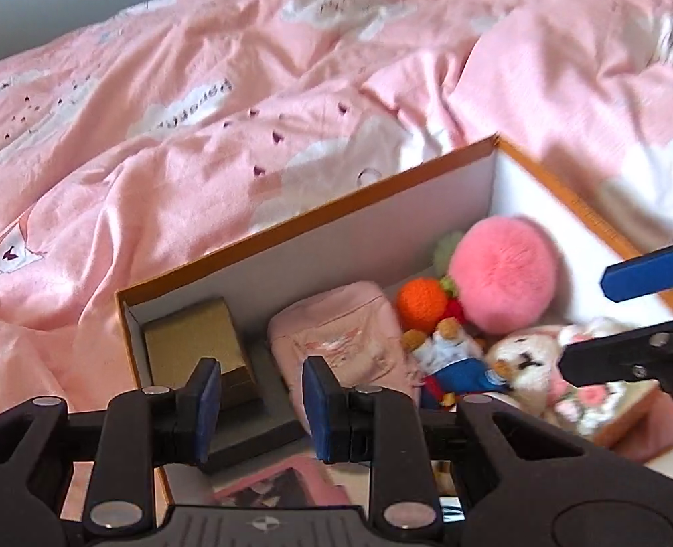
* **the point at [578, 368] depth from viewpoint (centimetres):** 17.3
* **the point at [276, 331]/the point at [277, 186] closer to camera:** point at [276, 331]
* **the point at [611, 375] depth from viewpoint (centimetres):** 16.1
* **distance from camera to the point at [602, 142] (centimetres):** 34.9
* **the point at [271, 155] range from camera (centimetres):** 46.4
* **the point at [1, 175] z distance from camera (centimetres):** 55.8
